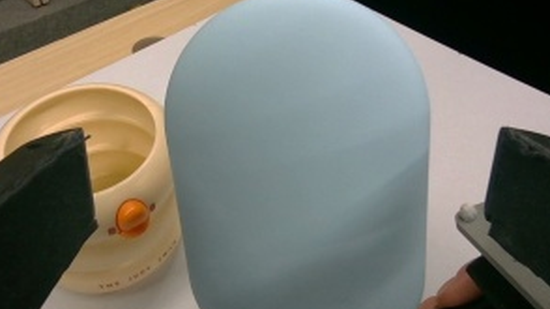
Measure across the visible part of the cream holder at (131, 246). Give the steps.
Actual span ≈ 12.6 cm
Edges: (49, 96), (156, 270)
Span in pixels = √((156 − 49)² + (270 − 96)²) = 204 px
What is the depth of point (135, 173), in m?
0.208
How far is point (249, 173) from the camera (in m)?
0.105
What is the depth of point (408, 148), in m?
0.107
